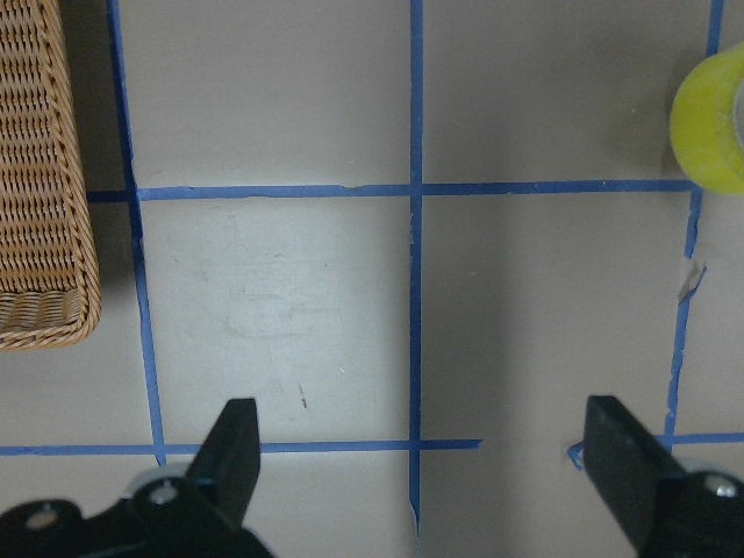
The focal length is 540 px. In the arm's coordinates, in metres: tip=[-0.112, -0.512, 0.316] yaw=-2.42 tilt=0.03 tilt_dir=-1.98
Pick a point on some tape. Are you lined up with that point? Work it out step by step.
Tape: pixel (706, 144)
Where the gripper would land: (392, 252)
Offset right in the picture ≈ 0.220 m
Offset up in the picture ≈ 0.083 m
Picture right, in the arm's axes = (cos(yaw), sin(yaw)) = (cos(-2.42), sin(-2.42)) = (-0.751, -0.661)
Picture up, in the arm's axes = (-sin(yaw), cos(yaw)) = (0.661, -0.751)
Move = offset right · picture right + offset up · picture up = 0.220 · (-0.751, -0.661) + 0.083 · (0.661, -0.751) = (-0.110, -0.208) m
Goal = tip + move = (-0.112, -0.512) + (-0.110, -0.208) = (-0.222, -0.720) m
Length of the move = √((-0.110)² + (-0.208)²) = 0.235 m
Lined up (within 0.02 m)? 0.235 ≥ 0.02, so no
